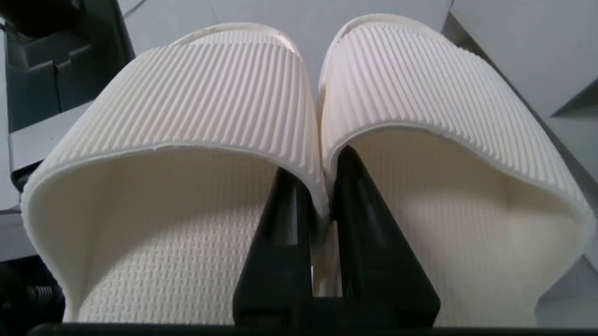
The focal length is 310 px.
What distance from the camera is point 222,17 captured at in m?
0.905

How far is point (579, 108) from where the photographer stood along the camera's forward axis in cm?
47.5

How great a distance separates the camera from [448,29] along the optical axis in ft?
2.126

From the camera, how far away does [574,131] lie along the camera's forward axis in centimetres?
46.9

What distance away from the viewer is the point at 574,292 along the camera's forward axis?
540 mm

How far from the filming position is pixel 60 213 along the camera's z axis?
103 millimetres

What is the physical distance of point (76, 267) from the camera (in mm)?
109

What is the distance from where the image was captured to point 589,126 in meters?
0.467

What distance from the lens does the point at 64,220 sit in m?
0.106
